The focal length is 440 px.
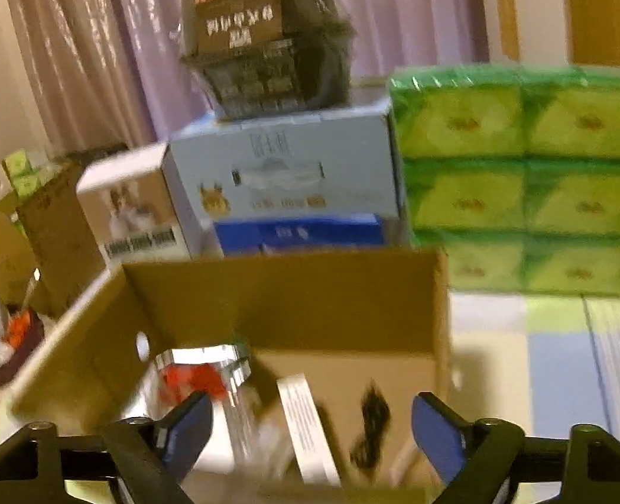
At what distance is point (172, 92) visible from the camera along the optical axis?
152.3 centimetres

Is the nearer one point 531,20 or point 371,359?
point 371,359

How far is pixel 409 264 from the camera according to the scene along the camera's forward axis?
367 millimetres

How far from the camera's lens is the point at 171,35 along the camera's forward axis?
141.0cm

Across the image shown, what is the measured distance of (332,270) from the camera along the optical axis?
391 millimetres

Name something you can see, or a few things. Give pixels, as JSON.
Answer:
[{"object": "black cable", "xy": [369, 428]}]

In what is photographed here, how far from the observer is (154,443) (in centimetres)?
8.8

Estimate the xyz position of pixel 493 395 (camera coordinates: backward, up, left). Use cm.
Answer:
(-36.8, -12.9, -16.9)

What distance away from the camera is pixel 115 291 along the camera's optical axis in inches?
16.96

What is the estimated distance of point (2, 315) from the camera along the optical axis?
105.4 cm

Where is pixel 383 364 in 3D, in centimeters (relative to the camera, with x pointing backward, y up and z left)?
(-42.9, -11.2, -7.3)

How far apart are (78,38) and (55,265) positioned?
0.99 m

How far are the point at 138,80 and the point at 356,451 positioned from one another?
5.205ft

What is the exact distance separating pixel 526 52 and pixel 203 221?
0.69 meters

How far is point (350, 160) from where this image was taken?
475mm

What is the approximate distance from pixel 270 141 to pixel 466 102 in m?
0.22

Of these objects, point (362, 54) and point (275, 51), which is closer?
point (275, 51)

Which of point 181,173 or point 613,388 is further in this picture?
point 181,173
